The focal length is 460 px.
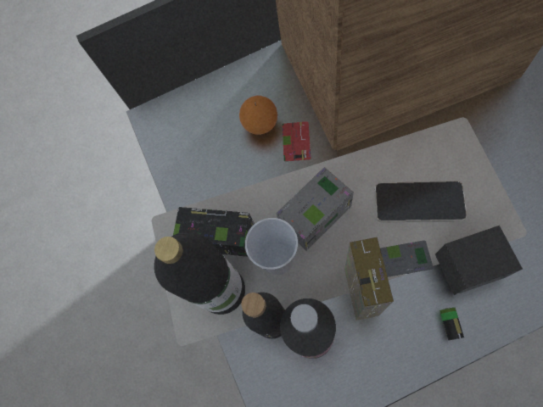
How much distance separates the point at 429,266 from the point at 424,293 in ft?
0.16

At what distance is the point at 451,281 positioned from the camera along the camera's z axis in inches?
30.53

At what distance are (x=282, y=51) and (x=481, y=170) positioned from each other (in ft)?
1.57

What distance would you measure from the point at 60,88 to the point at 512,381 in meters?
2.18

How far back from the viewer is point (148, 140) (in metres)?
0.96

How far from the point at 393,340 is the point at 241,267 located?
0.968 ft

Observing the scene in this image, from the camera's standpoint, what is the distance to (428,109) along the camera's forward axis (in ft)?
2.93

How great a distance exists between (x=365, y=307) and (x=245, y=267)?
285 millimetres

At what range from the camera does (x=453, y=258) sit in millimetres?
737

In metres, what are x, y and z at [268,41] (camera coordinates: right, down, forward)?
(-0.007, -0.403, 1.134)

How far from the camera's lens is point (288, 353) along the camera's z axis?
78.8 cm

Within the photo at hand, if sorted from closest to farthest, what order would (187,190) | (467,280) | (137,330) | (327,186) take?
1. (467,280)
2. (327,186)
3. (187,190)
4. (137,330)

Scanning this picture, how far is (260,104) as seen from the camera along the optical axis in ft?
2.89

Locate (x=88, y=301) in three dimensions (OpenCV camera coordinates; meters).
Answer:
(-0.703, 0.377, 1.759)

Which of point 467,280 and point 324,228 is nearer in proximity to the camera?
point 467,280

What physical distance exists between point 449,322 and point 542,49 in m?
0.60

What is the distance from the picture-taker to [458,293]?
78.6cm

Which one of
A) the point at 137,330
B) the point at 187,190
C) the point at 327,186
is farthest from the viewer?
the point at 137,330

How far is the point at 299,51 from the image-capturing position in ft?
2.80

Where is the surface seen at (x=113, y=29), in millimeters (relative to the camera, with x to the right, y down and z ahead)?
(-313, -345, 905)

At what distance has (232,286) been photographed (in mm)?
726

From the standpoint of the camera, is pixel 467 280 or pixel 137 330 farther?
pixel 137 330

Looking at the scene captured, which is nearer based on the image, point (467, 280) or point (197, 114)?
point (467, 280)
